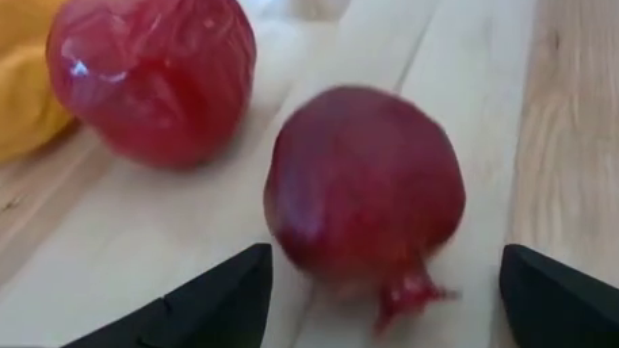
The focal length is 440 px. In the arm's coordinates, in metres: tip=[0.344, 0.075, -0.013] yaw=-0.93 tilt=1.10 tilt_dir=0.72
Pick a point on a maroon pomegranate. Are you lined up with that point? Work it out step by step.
Maroon pomegranate: at (365, 188)
Where the gripper would land if lowered vertically: (389, 264)
Error right in the picture ≈ -0.003 m
Error up in the picture ≈ 0.000 m
Picture right, in the arm's axes = (cos(yaw), sin(yaw)) = (cos(-0.93), sin(-0.93)) = (0.598, -0.802)
Picture up, in the arm's axes = (-sin(yaw), cos(yaw)) = (0.802, 0.598)
Move = error right × picture right + error up × picture up = -0.003 × (0.598, -0.802) + 0.000 × (0.802, 0.598) = (-0.002, 0.002) m
Target = tip + move = (0.344, 0.075) + (-0.002, 0.002) = (0.342, 0.077) m
Length of the move = √((-0.002)² + 0.002²) = 0.003 m
Lined up (within 0.02 m)? 0.003 < 0.02, so yes
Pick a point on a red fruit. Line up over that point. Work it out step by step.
Red fruit: at (152, 57)
Where the gripper would land if lowered vertically: (389, 264)
Error right in the picture ≈ -0.060 m
Error up in the picture ≈ 0.048 m
Picture right, in the arm's axes = (cos(yaw), sin(yaw)) = (cos(-0.93), sin(-0.93)) = (0.598, -0.802)
Picture up, in the arm's axes = (-sin(yaw), cos(yaw)) = (0.802, 0.598)
Move = error right × picture right + error up × picture up = -0.060 × (0.598, -0.802) + 0.048 × (0.802, 0.598) = (0.003, 0.077) m
Target = tip + move = (0.344, 0.075) + (0.003, 0.077) = (0.347, 0.152) m
Length of the move = √(0.003² + 0.077²) = 0.077 m
Lined up before the move (within 0.02 m)? 0.077 ≥ 0.02, so no
